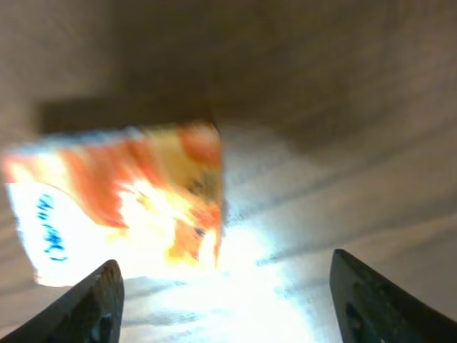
The yellow wipes packet @ (114, 191) lies roughly 0.048 m from the fingertips.
